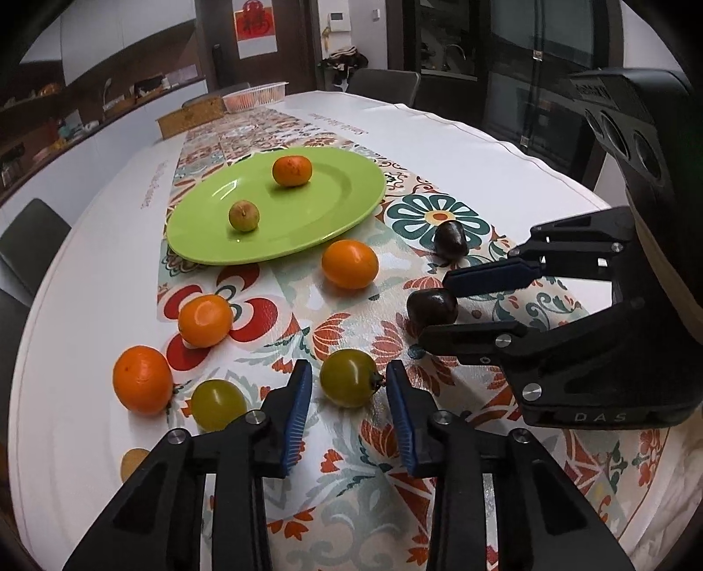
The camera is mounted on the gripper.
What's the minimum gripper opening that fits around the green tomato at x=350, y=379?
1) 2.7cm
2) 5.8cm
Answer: 1) 2.7cm
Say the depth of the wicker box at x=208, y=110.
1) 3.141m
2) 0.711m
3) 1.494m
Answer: 2) 0.711m
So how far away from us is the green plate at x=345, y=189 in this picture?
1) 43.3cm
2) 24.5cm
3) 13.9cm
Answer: 2) 24.5cm
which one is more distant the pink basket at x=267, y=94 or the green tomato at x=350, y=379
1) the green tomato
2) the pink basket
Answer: 2) the pink basket
